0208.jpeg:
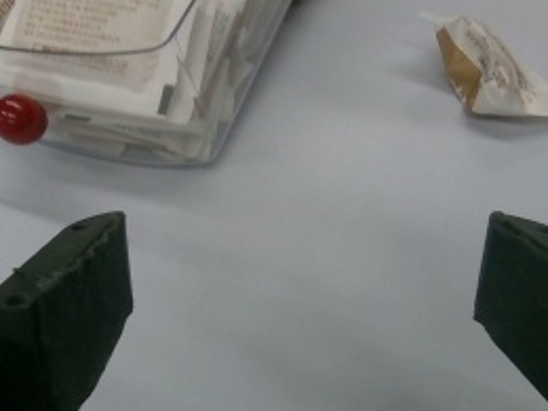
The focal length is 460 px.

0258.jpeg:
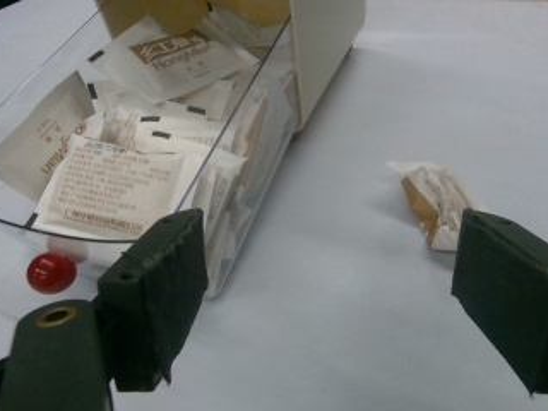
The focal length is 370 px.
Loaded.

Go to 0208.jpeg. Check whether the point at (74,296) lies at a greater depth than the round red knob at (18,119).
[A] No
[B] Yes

A

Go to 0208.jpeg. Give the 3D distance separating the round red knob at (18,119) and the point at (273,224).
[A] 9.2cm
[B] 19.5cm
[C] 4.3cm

A

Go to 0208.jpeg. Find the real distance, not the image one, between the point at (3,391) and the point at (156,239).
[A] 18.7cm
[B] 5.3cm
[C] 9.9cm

C

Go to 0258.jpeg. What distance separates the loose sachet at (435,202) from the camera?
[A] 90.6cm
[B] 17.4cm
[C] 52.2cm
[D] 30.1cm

B

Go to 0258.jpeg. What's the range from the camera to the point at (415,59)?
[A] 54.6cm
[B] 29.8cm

B

